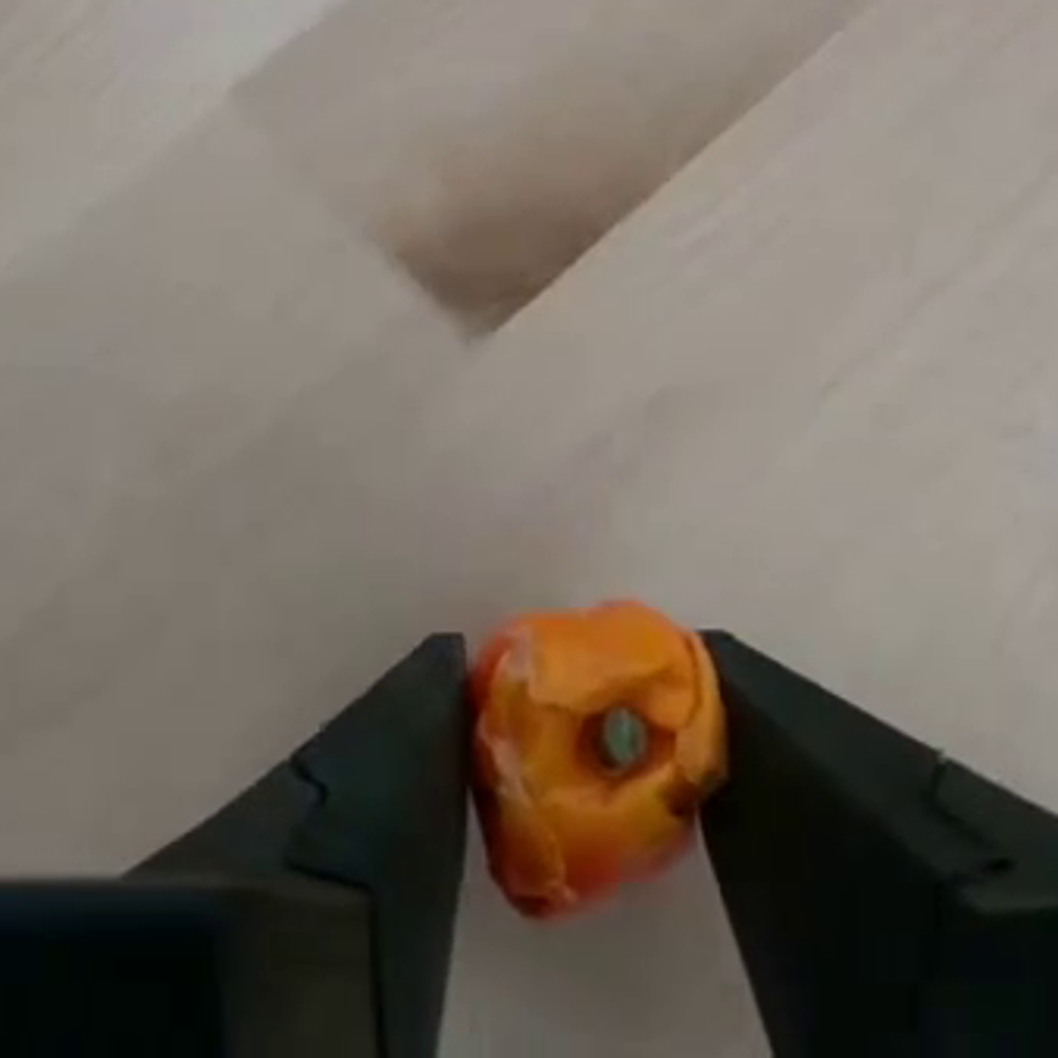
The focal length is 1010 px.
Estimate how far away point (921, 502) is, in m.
0.123
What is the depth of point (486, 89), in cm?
13.3
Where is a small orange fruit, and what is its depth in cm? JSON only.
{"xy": [599, 774], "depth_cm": 8.9}
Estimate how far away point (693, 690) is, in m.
0.091
